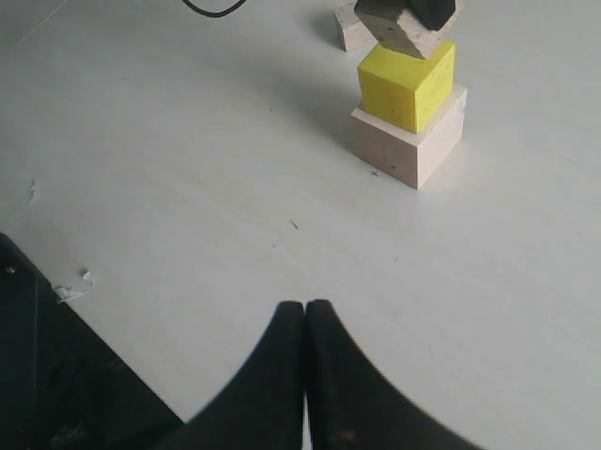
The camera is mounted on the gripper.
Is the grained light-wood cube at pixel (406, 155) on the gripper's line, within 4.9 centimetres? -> nope
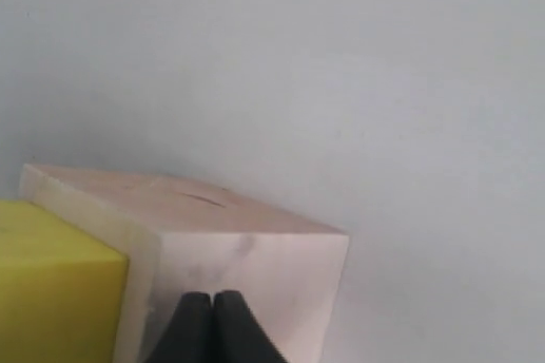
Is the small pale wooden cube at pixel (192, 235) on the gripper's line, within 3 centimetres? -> yep
